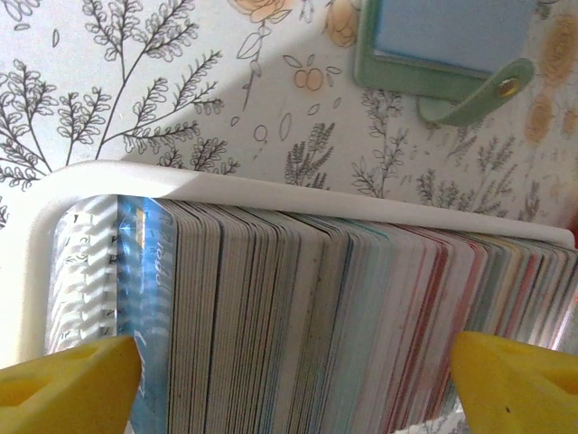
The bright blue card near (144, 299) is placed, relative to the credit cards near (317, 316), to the left in this shot.
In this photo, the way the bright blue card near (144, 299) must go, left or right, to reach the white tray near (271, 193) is right.
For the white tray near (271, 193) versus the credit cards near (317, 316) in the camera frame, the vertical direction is up.
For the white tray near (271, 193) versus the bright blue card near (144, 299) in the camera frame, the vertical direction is up.
